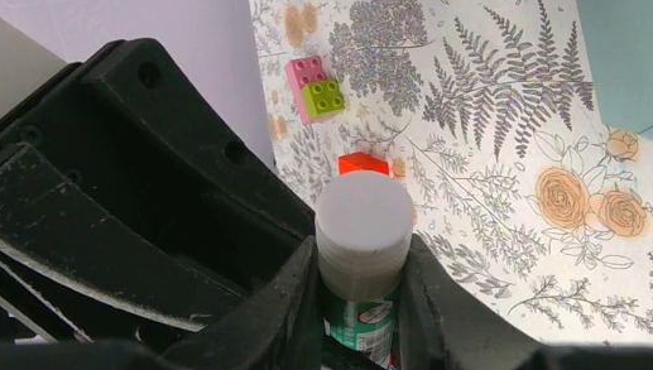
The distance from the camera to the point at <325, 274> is 11.7 centimeters.
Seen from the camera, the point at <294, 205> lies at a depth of 16.6 centimeters.
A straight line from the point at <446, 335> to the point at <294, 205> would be 9.3 centimeters long.
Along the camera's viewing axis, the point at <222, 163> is 16.2 centimeters out.
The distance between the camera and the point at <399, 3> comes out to 41.7 centimeters.
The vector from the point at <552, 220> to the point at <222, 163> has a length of 24.8 centimeters.
